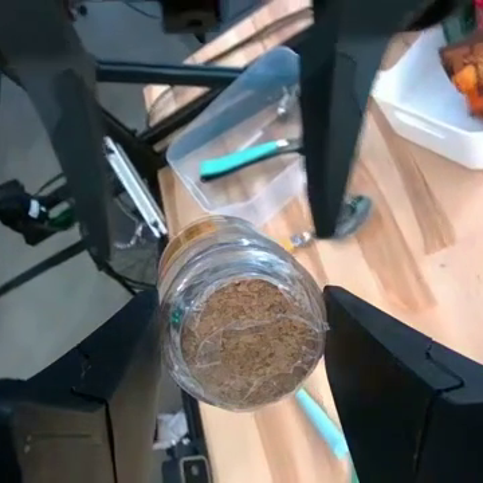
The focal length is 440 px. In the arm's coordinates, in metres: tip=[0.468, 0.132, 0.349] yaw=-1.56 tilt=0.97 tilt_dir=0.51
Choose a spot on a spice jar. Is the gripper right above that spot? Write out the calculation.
Spice jar: at (240, 295)
Where the gripper would land: (249, 312)
Offset right in the picture ≈ 0.008 m, after correcting for the viewing angle (in raw pixels, the point is left of the landing spot)
Offset up in the picture ≈ -0.001 m
Picture right, in the arm's axes = (cos(yaw), sin(yaw)) = (cos(-1.56), sin(-1.56)) = (0.011, -1.000)
Picture up, in the arm's axes = (-sin(yaw), cos(yaw)) = (1.000, 0.011)
Move = offset right × picture right + offset up × picture up = 0.008 × (0.011, -1.000) + (-0.001) × (1.000, 0.011) = (-0.001, -0.008) m
New position = tip + move = (0.468, 0.132) + (-0.001, -0.008) = (0.467, 0.124) m
Distance to move = √((-0.001)² + (-0.008)²) = 0.008 m
Lined up (within 0.02 m)? 0.008 < 0.02, so yes
